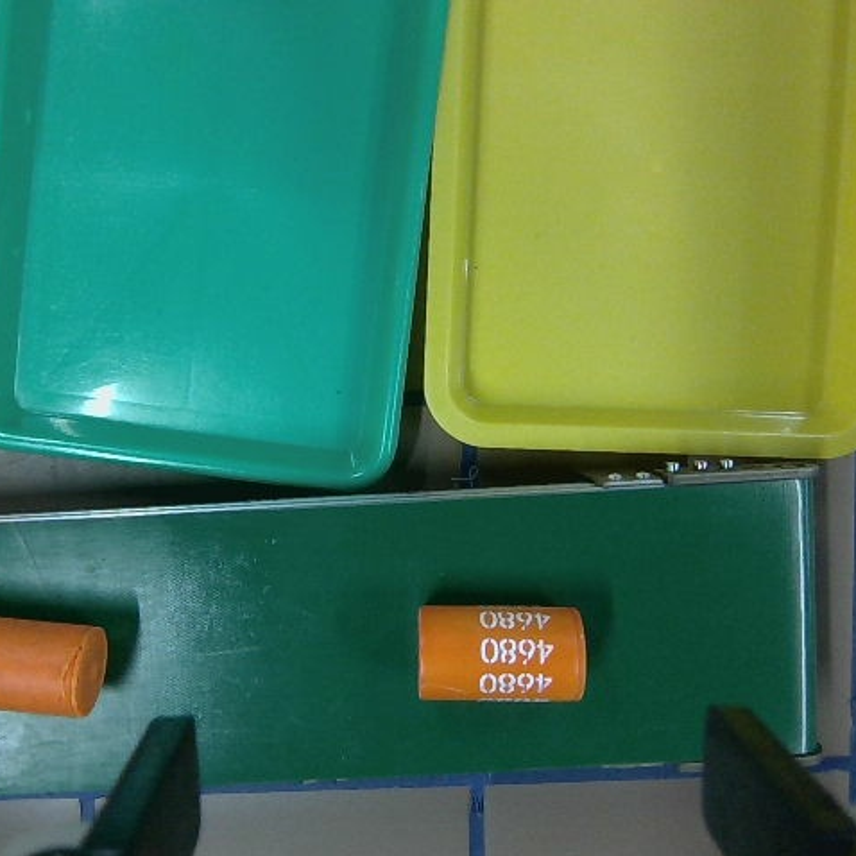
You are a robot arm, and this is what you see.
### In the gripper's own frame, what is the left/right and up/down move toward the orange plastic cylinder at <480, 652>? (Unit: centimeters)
Right 3.6 centimeters, down 8.0 centimeters.

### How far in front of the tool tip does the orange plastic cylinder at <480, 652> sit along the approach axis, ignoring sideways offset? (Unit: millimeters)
245 millimeters.

